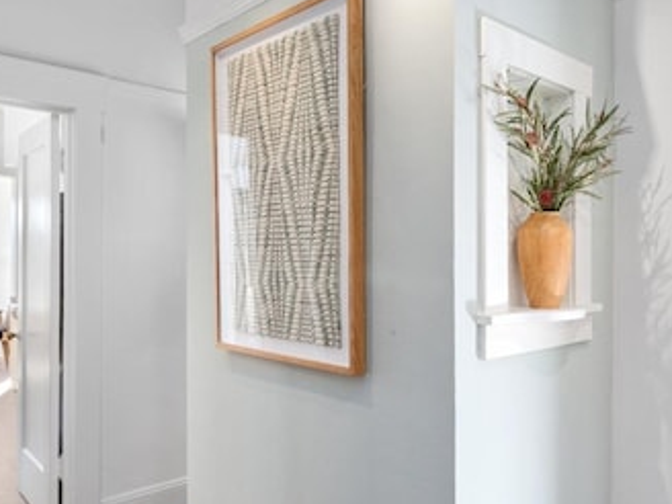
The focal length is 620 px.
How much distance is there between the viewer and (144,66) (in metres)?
3.51

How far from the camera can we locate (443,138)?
147cm

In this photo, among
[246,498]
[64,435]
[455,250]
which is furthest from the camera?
[64,435]

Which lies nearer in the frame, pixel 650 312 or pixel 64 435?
pixel 650 312

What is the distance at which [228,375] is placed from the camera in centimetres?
224

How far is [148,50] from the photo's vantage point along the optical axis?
11.6ft

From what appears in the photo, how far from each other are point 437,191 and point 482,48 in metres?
0.36

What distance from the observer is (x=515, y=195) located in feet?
5.33

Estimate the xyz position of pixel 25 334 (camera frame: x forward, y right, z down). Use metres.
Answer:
(3.79, -1.65, 0.48)

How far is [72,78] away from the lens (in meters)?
3.28

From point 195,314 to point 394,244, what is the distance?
1133mm

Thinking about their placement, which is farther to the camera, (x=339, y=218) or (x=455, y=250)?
(x=339, y=218)

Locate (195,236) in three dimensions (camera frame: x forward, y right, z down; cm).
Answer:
(250, -50, -5)

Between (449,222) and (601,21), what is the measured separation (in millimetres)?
942

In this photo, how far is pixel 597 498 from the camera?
5.77 ft

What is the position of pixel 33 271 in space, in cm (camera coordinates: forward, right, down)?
(372, -156, 13)

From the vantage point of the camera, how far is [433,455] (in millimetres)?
1442

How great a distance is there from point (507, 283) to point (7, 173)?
8928 mm

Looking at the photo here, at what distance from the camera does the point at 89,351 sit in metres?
3.28

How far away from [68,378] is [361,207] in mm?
2196

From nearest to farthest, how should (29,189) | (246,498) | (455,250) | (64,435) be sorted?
1. (455,250)
2. (246,498)
3. (64,435)
4. (29,189)

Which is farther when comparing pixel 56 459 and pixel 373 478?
pixel 56 459

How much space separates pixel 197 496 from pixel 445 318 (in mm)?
1476
